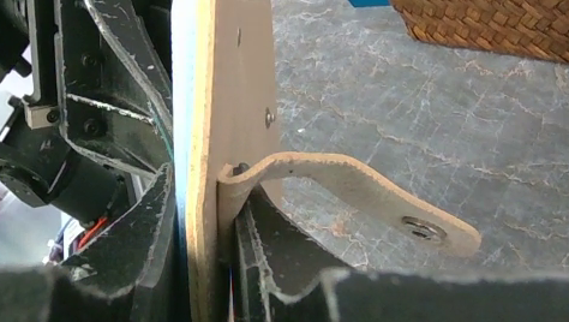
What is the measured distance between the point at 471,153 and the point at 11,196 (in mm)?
730

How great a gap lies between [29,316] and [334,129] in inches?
14.86

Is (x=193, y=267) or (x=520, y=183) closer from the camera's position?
(x=193, y=267)

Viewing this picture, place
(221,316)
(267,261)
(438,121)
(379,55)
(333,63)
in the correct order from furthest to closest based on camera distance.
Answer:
(333,63) > (379,55) > (438,121) > (221,316) > (267,261)

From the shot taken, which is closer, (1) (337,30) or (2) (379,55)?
(2) (379,55)

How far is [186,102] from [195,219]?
0.022 m

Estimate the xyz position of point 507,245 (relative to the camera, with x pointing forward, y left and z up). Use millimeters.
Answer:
(277, -108, -41)

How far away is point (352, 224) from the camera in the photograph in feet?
1.126

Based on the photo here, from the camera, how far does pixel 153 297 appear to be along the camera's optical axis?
0.064 meters

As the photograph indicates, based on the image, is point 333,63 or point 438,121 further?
point 333,63

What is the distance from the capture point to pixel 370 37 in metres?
0.436

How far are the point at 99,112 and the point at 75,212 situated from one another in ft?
1.125

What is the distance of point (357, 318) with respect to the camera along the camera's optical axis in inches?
1.36

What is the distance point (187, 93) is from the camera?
3.93 inches

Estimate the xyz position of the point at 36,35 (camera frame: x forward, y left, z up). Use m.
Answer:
(0.203, 0.104, 0.052)

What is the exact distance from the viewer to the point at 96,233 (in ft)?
1.717

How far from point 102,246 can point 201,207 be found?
0.065 feet

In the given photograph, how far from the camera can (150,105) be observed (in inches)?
7.29

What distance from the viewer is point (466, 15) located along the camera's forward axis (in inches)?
12.92

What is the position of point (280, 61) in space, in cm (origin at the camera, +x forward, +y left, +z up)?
(50.6, 0.5, 9.7)

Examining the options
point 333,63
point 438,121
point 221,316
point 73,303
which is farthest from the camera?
point 333,63

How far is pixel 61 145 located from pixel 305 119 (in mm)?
239

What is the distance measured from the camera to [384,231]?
0.325m
